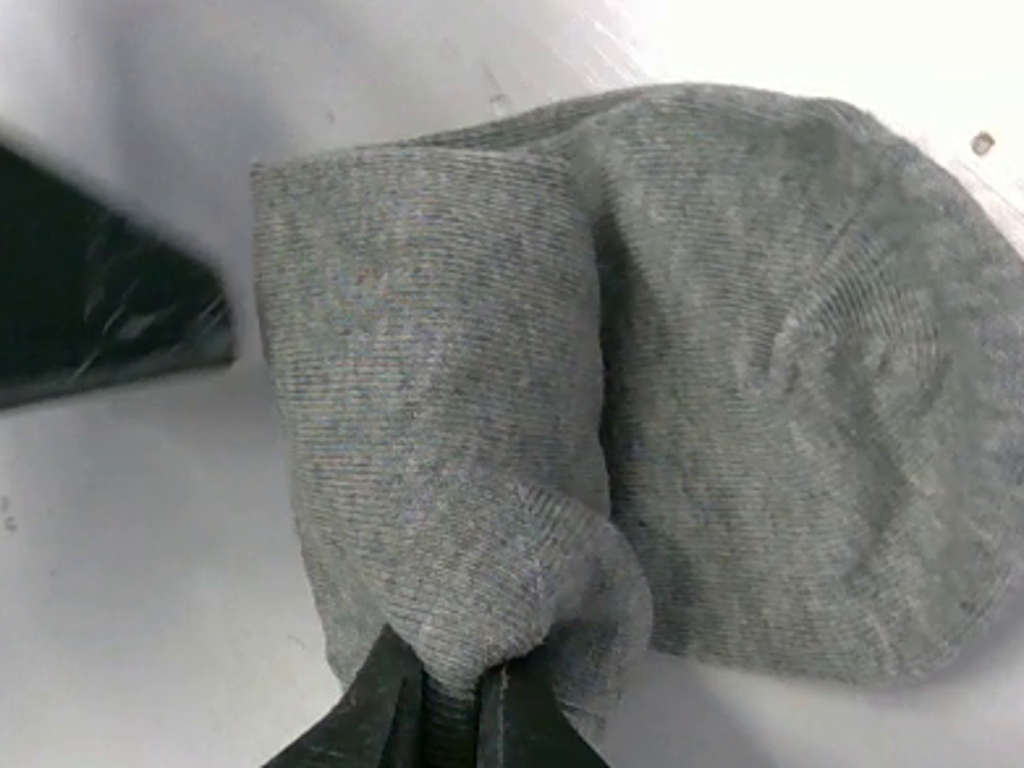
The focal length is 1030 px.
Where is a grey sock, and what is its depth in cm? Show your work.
Location: (692, 347)
Edge pixels: (628, 94), (722, 663)
Apparent span = √((722 − 628)² + (663 − 94)²) = 577 px
Actual span ≈ 7.9 cm
Depth = focal length × actual span ÷ apparent span = 1030 × 7.9 ÷ 577 = 14.1 cm
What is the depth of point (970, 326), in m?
0.117
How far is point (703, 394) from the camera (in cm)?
13.7
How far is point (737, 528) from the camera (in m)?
0.140
